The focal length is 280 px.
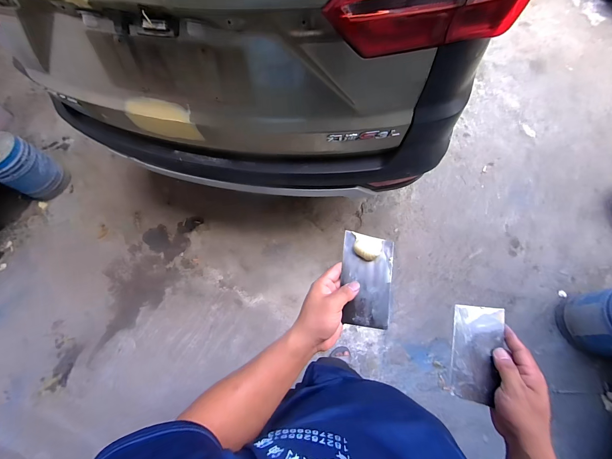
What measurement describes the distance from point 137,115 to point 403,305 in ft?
4.562

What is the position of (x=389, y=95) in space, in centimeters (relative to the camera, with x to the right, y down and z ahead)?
(22.5, -36.3, 75.5)

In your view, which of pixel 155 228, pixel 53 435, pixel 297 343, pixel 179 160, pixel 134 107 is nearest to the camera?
pixel 297 343

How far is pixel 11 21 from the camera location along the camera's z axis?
809mm

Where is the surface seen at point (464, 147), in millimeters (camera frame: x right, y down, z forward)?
(1015, -526, 1782)

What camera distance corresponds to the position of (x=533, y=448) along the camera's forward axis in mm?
339

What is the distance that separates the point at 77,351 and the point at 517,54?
332.8 cm

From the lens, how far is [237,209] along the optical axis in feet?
5.212

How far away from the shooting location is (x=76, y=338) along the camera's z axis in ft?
4.397

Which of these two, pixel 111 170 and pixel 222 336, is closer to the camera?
pixel 222 336

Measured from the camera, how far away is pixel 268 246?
1593mm

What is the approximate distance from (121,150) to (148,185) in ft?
2.253

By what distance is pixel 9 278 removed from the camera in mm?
1533

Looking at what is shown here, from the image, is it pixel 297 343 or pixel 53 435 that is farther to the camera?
pixel 53 435

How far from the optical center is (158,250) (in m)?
1.618

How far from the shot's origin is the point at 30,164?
1623 millimetres

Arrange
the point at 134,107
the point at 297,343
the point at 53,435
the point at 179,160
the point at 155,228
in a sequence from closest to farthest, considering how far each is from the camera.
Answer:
the point at 297,343 → the point at 134,107 → the point at 179,160 → the point at 53,435 → the point at 155,228

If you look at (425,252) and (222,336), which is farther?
(425,252)

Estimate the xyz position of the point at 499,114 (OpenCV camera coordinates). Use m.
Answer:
(1.286, -0.764, 1.855)

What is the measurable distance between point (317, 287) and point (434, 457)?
0.227 metres

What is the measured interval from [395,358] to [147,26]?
1508mm

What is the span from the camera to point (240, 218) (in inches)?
62.62

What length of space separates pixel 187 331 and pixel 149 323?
19.5 cm
